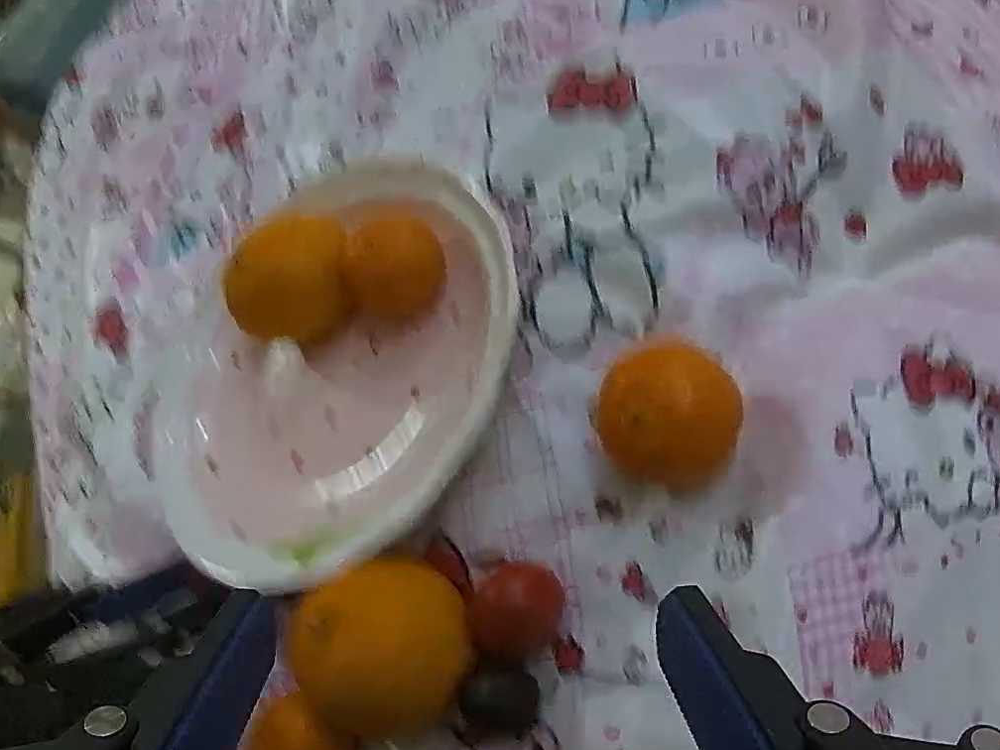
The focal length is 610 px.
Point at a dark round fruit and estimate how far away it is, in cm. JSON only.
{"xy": [498, 701], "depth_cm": 17.4}
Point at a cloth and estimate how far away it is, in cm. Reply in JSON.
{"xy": [889, 92], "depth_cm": 15.7}
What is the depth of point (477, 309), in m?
0.233
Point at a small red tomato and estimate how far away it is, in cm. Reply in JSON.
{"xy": [515, 611], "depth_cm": 17.6}
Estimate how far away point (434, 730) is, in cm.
19.2
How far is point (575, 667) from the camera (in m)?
0.177
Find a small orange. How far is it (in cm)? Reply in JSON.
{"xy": [669, 410], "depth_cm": 15.5}
